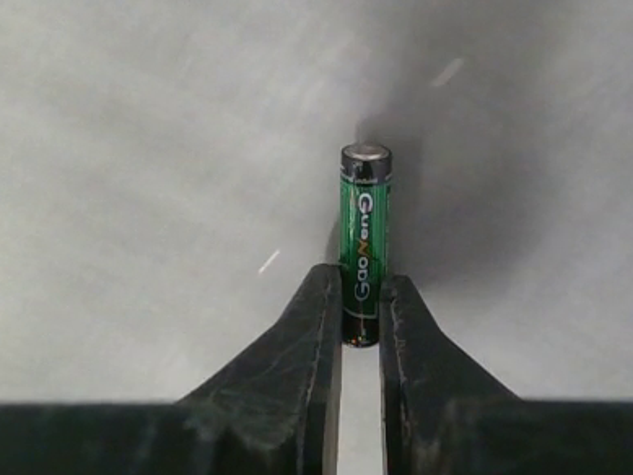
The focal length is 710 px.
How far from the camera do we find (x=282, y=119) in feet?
0.454

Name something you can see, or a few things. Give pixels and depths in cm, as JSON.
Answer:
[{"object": "green battery", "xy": [365, 218], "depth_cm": 13.4}]

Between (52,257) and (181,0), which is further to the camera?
(52,257)

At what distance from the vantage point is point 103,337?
0.576ft

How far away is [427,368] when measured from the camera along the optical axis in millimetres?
90

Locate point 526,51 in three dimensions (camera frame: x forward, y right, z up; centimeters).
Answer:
(12.2, 3.8, 3.3)

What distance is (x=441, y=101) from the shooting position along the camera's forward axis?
0.130 metres

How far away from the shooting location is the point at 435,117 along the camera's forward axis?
0.132 meters

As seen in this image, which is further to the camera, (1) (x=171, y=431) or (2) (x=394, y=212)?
(2) (x=394, y=212)

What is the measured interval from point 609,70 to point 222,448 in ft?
0.353

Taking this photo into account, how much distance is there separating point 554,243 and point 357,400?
0.063 metres

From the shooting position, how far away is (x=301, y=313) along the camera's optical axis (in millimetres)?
114

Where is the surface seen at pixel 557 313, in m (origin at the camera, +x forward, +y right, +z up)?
(0.148, 0.052, -0.016)

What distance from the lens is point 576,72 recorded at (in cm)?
12.2

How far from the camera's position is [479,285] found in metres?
0.148

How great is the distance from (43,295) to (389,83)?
0.322ft

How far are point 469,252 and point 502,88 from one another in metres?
0.036

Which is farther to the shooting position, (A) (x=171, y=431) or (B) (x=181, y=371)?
(B) (x=181, y=371)
